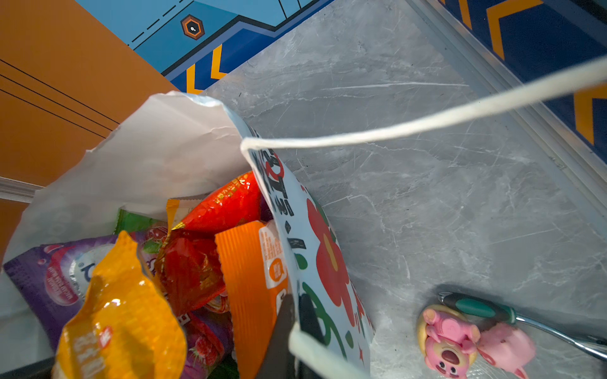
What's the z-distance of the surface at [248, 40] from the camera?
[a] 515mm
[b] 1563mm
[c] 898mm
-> [a]
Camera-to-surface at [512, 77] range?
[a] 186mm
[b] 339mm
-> [b]
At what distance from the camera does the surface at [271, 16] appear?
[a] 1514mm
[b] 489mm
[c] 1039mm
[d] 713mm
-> [b]
